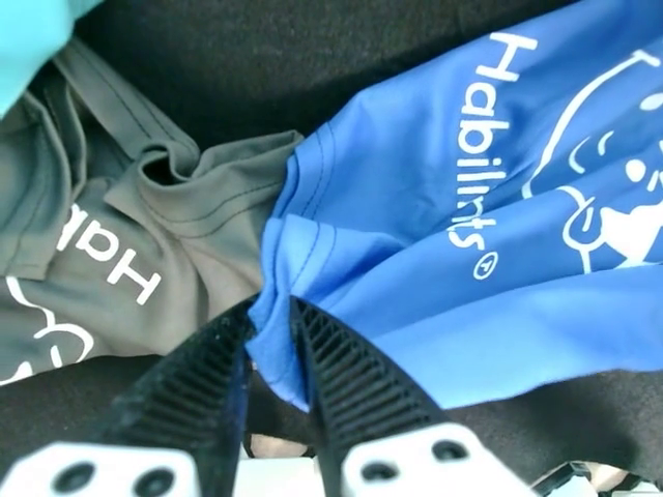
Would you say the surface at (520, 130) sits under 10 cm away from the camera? No
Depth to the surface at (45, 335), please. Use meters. 0.195 m
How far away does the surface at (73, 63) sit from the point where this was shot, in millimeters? 173 mm
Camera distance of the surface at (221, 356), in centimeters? 10.6 cm
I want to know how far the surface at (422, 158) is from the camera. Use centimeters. 18.0 cm
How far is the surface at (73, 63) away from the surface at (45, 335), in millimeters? 109 mm
